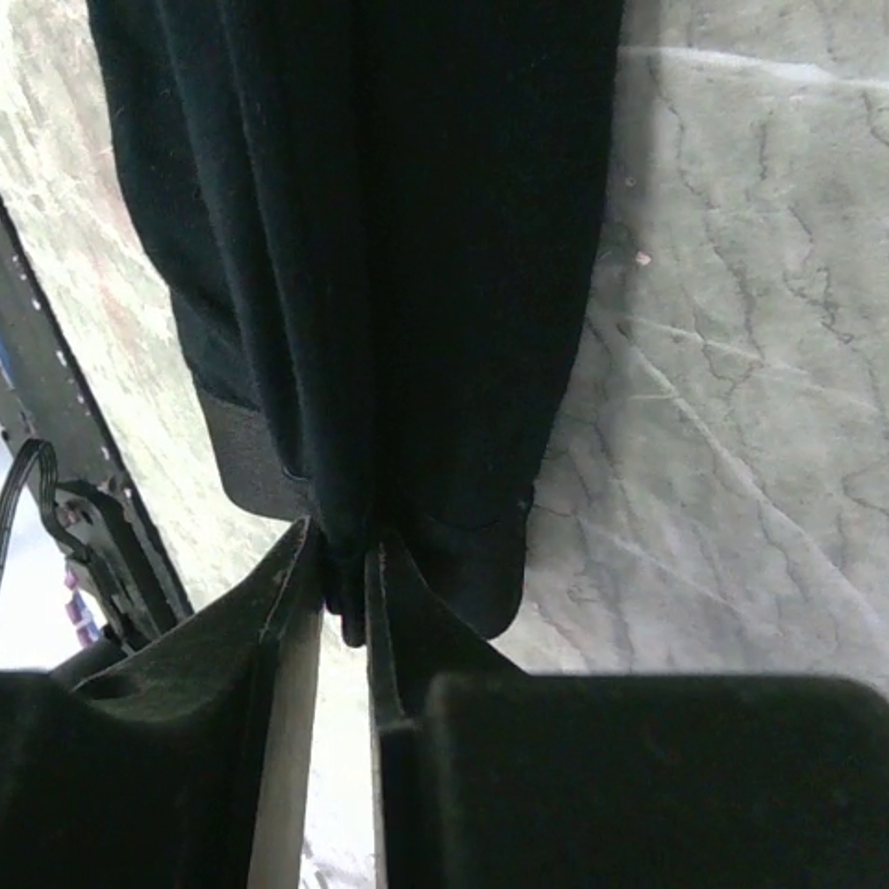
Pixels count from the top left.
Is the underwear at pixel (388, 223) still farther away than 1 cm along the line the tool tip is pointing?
yes
